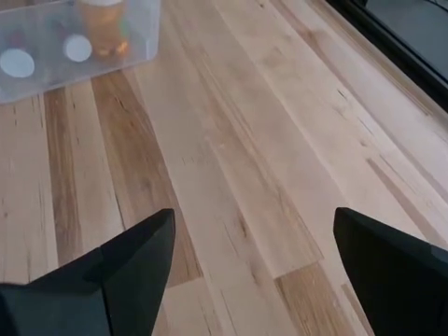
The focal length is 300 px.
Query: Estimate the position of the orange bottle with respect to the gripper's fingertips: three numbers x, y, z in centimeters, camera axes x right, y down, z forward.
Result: (-12.6, -14.7, 16.6)
